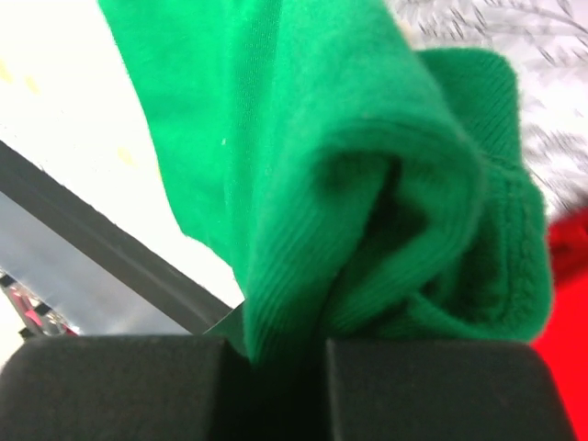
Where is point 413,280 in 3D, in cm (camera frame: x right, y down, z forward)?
(2.2, 1.0, 6.6)

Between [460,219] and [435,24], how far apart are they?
11.2 centimetres

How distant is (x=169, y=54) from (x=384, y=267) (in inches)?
7.19

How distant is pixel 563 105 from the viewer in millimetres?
136

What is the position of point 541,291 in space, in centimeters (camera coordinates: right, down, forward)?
(5.1, 1.4, 7.3)

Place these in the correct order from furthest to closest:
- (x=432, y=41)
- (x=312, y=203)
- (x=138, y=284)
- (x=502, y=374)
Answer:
(x=138, y=284) > (x=432, y=41) > (x=312, y=203) > (x=502, y=374)

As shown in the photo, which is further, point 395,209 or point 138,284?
point 138,284

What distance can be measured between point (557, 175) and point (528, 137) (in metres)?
0.021

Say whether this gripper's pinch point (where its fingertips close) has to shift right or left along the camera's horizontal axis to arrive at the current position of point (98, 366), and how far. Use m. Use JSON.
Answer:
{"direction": "left", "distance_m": 0.017}

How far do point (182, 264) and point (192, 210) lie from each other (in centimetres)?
12.1

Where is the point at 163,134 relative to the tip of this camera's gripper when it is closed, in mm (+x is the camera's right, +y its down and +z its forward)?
(-80, -75, 75)

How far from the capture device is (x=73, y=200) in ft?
1.301

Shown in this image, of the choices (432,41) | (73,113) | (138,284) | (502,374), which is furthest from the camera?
(138,284)

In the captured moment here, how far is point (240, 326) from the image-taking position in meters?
0.085

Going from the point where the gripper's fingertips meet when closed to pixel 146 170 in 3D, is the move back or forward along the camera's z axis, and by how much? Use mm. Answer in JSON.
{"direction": "forward", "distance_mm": 145}

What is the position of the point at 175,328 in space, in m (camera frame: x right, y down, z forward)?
(-0.158, 0.137, 0.475)

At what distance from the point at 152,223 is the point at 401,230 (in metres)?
0.313

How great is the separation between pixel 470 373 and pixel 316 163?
0.133 feet

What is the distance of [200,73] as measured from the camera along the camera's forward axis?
191 mm

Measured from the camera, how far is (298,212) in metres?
0.063

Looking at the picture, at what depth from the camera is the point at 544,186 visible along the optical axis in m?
0.156

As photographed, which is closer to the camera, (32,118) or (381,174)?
(381,174)

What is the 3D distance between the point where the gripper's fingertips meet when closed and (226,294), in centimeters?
21.7

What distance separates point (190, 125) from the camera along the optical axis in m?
0.211

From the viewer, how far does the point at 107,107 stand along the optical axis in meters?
0.271

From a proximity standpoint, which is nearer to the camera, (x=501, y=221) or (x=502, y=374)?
(x=502, y=374)

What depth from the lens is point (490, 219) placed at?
0.075 m
